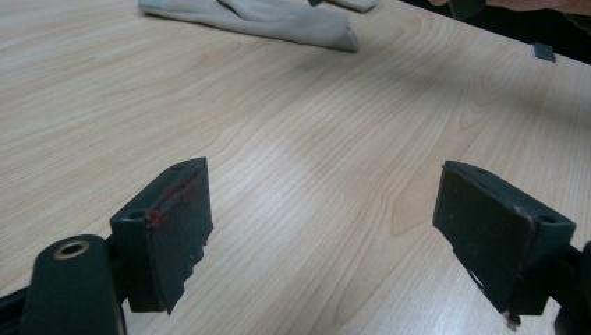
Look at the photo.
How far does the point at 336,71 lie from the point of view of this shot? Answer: approx. 0.284 m
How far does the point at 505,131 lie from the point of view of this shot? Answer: approx. 0.245 m
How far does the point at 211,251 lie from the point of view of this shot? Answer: approx. 0.150 m
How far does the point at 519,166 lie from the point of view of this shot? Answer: approx. 0.218 m
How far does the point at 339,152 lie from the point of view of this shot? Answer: approx. 0.209 m
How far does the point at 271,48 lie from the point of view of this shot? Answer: approx. 0.304 m
